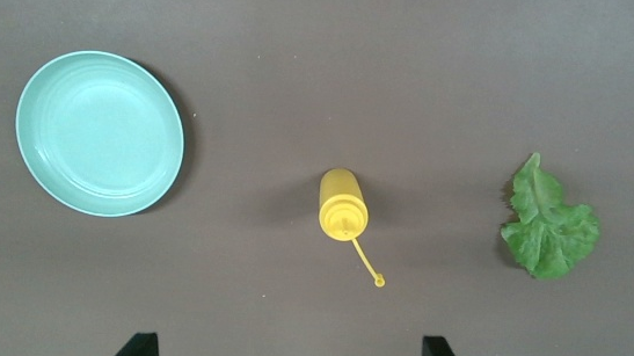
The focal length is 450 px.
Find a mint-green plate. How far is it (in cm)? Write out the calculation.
Position in the image: (101, 137)
Endpoints: (37, 71), (162, 195)
Apparent span = √((162 − 37)² + (195 − 71)²) = 176 px
Physical span ≈ 19.9 cm
Depth = focal length × physical span / apparent span = 450 × 19.9 / 176 = 50.9 cm
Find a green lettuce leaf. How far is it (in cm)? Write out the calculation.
Position in the image: (554, 233)
Endpoints: (511, 252), (563, 202)
Apparent span = √((563 − 511)² + (252 − 202)²) = 72 px
Physical span ≈ 9.0 cm
Depth = focal length × physical span / apparent span = 450 × 9.0 / 72 = 56.2 cm
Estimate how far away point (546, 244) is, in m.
0.577
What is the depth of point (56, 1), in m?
0.518
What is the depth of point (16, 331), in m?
0.622
